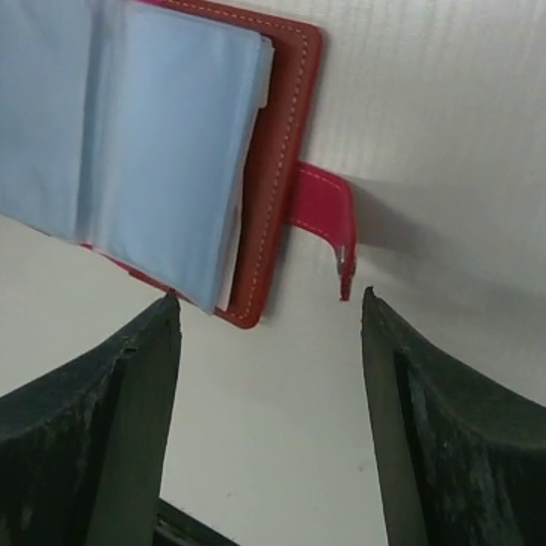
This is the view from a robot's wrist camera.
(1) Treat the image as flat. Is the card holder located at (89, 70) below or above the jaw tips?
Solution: above
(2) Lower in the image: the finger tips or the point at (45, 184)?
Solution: the finger tips
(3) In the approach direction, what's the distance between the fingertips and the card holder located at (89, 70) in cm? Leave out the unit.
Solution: 9.9
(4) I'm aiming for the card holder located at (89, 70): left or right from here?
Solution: left
